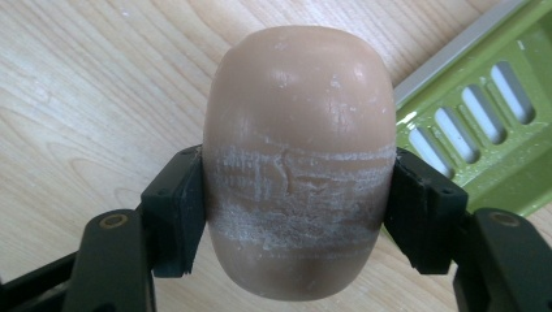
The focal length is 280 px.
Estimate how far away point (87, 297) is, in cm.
4.7
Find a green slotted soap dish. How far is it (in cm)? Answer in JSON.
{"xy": [484, 122], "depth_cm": 16.1}
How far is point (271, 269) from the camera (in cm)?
8.0
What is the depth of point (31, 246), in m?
0.184
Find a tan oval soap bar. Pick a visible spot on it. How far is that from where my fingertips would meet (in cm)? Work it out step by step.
Where the fingertips would meet: pixel (297, 172), depth ≈ 11.2 cm
Tan oval soap bar: pixel (300, 161), depth ≈ 6.8 cm
Ahead = object depth - fingertip depth = 6.8 - 11.2 = -4.4 cm
Right of the fingertips ≈ -0.3 cm
Down from the fingertips ≈ -0.5 cm
Distance = sqrt(ahead^2 + right^2 + down^2) = sqrt((-4.4)^2 + (-0.3)^2 + (-0.5)^2) = 4.4 cm
